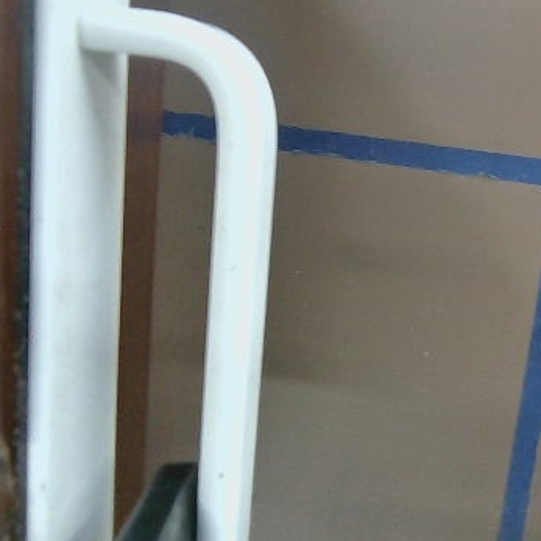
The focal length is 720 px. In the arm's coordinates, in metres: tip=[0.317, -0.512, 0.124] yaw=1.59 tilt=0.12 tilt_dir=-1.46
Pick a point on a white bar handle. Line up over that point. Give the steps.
White bar handle: pixel (88, 28)
Spot straight below the gripper: (435, 323)
Gap right in the picture ≈ -0.059 m
Gap up in the picture ≈ 0.095 m
Picture right, in the arm's axes = (cos(yaw), sin(yaw)) = (cos(1.59), sin(1.59)) = (-0.019, 1.000)
Picture up, in the arm's axes = (-sin(yaw), cos(yaw)) = (-1.000, -0.019)
Move = gap right × picture right + gap up × picture up = -0.059 × (-0.019, 1.000) + 0.095 × (-1.000, -0.019) = (-0.094, -0.061) m
Target = tip + move = (0.317, -0.512) + (-0.094, -0.061) = (0.223, -0.573) m
Distance to move = √((-0.094)² + (-0.061)²) = 0.112 m
Lined up already (within 0.02 m)? 0.112 ≥ 0.02, so no
